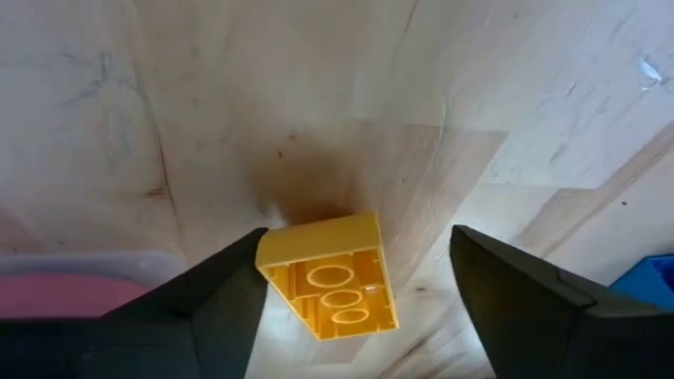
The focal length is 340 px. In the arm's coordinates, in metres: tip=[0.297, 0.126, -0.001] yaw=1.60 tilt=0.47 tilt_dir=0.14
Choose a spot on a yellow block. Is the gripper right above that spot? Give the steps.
Yellow block: pixel (329, 276)
Where the gripper would land: (368, 246)
Gap right in the image ~ -0.013 m
Gap up in the image ~ 0.001 m
Image right, in the arm's axes = (cos(yaw), sin(yaw)) = (cos(1.60), sin(1.60)) = (-0.029, 1.000)
Image up, in the arm's axes = (-sin(yaw), cos(yaw)) = (-1.000, -0.029)
Move = gap right * image right + gap up * image up = -0.013 * (-0.029, 1.000) + 0.001 * (-1.000, -0.029) = (-0.001, -0.013) m
Target = tip + move = (0.297, 0.126) + (-0.001, -0.013) = (0.296, 0.113) m
Length of the move = sqrt((-0.001)**2 + (-0.013)**2) = 0.013 m
Lined up (within 0.02 m)? 0.013 < 0.02, so yes
